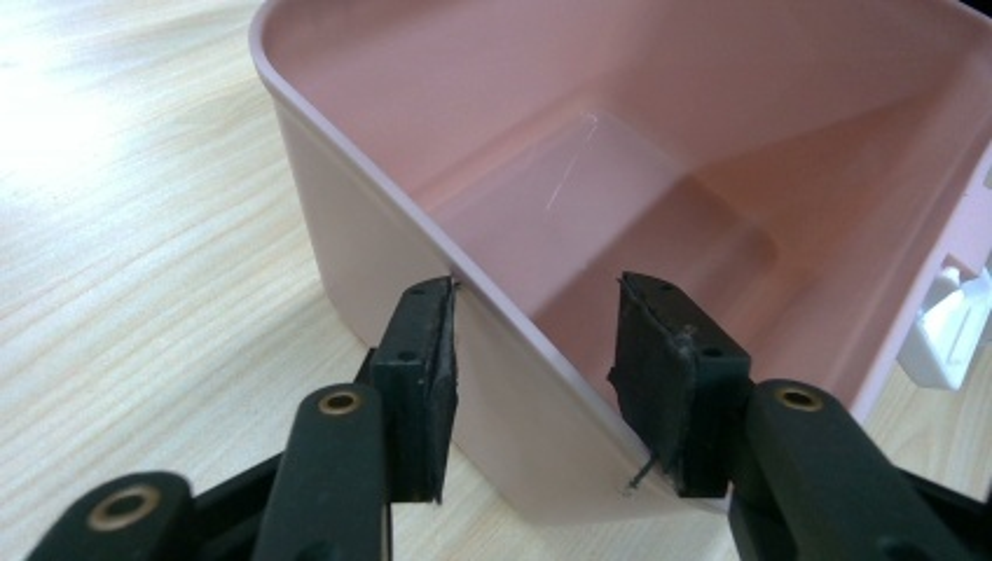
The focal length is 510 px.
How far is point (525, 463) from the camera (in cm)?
14.8
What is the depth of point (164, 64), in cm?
28.2
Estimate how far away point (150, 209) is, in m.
0.236
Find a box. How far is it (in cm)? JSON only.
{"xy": [607, 150], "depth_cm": 30.1}
